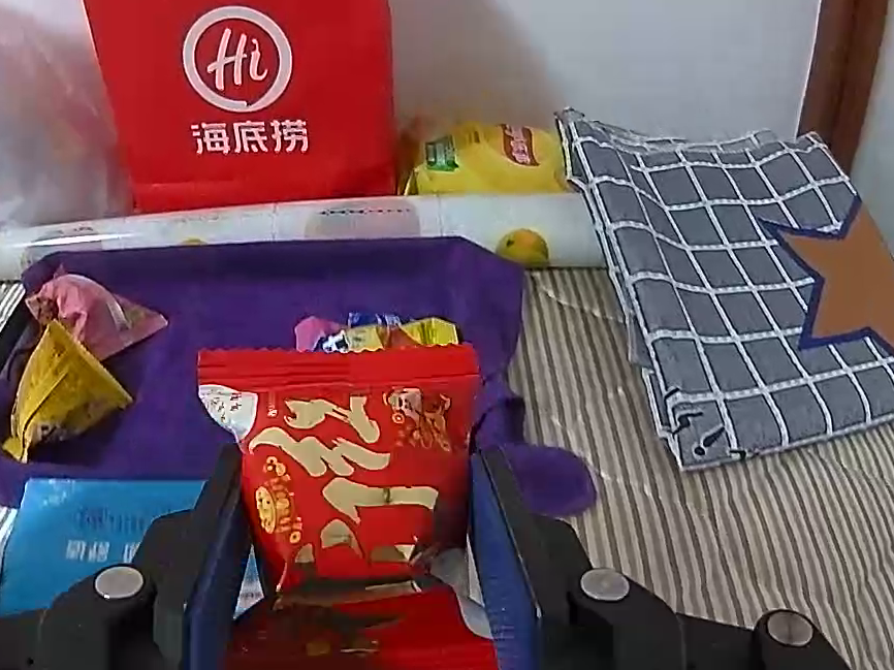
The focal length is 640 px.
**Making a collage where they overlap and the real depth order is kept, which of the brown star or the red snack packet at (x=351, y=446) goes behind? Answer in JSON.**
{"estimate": "the brown star"}

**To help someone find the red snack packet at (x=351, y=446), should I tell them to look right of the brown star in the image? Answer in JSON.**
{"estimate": "no"}

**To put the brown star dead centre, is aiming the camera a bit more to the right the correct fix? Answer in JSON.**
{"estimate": "yes"}

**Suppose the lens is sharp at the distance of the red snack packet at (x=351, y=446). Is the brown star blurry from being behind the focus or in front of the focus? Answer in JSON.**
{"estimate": "behind the focus"}

